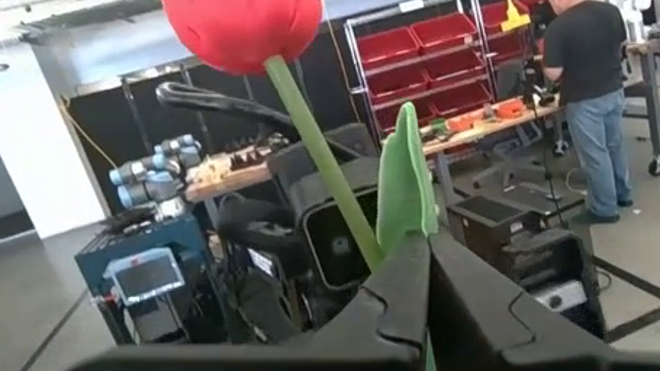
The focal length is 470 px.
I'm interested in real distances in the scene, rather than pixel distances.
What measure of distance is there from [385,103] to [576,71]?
1.871 metres

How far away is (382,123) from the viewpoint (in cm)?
413.3

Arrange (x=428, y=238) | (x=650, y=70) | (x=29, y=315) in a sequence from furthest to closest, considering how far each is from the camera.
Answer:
(x=29, y=315)
(x=650, y=70)
(x=428, y=238)

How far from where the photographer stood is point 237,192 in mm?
2620

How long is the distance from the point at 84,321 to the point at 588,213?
3.817 metres

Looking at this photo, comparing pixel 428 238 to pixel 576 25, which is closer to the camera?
pixel 428 238

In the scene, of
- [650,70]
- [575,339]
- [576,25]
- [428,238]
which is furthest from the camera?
[650,70]

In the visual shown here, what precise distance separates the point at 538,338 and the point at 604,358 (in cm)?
2.4

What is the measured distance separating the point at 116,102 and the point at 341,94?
6.666 ft

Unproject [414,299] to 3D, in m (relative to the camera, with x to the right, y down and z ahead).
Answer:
(0.013, 0.017, 0.071)

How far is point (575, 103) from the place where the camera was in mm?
2561

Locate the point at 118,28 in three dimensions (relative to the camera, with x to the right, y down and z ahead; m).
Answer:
(-2.275, -1.712, 5.299)

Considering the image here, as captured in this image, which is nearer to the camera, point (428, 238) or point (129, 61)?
point (428, 238)

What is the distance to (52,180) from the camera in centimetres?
560.6

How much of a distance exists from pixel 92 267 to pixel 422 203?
2771 mm

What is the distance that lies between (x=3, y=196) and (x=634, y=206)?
6283 mm

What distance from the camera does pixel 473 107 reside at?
13.227 ft

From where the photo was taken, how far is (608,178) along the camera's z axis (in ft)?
8.709

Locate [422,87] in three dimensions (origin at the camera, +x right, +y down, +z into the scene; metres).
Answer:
(0.832, -0.872, 4.093)

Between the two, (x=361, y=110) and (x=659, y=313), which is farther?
(x=361, y=110)

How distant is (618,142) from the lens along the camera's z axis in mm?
2679

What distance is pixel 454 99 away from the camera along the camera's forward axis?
4065 millimetres

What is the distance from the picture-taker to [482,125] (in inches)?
115.27
